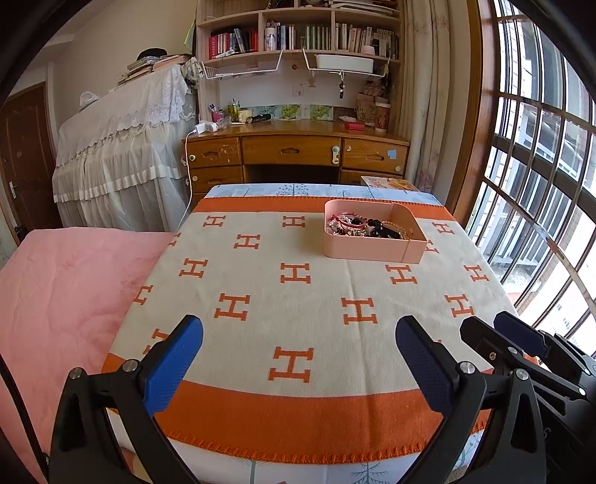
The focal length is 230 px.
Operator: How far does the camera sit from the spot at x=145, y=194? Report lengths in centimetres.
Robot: Around 112.1 centimetres.
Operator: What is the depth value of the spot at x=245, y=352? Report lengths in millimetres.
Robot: Around 253 millimetres.
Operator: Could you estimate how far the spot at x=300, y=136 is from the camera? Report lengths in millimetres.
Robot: Around 988 millimetres.
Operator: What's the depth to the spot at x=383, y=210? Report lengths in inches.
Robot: Around 17.7 inches.
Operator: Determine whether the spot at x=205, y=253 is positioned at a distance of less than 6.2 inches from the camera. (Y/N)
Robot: N.
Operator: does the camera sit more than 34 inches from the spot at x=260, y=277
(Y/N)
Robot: N.
